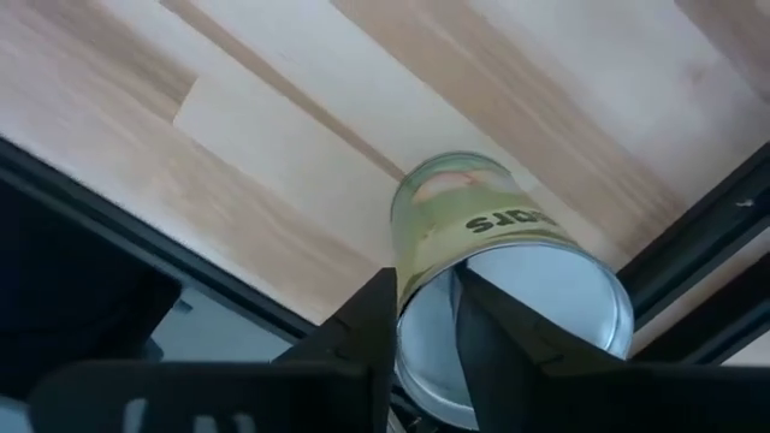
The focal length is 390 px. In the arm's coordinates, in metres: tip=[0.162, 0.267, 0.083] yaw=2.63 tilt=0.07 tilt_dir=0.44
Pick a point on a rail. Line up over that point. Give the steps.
Rail: pixel (692, 242)
Spot straight below the gripper: (426, 285)
Gap right in the picture: about 0.136 m
Gap up in the picture: about -0.027 m, after correcting for the viewing angle (in raw pixels, the point is above the landing spot)
Picture right, in the arm's axes = (cos(yaw), sin(yaw)) = (cos(2.63), sin(2.63)) = (-0.872, 0.490)
Picture up, in the arm's axes = (-sin(yaw), cos(yaw)) = (-0.490, -0.872)
Move = gap right * picture right + gap up * picture up = 0.136 * (-0.872, 0.490) + (-0.027) * (-0.490, -0.872) = (-0.105, 0.090) m
Target = tip + move = (0.162, 0.267) + (-0.105, 0.090) = (0.057, 0.357) m
Distance to move = sqrt((-0.105)^2 + 0.090^2) = 0.138 m
Lined up already (within 0.02 m)? 0.138 >= 0.02, so no
